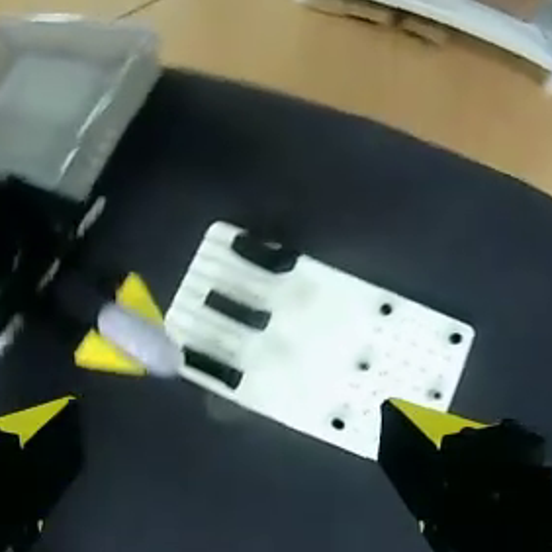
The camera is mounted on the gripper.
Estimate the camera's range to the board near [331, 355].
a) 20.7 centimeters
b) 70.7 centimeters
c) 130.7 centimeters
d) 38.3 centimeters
d
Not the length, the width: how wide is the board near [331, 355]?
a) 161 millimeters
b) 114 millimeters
a
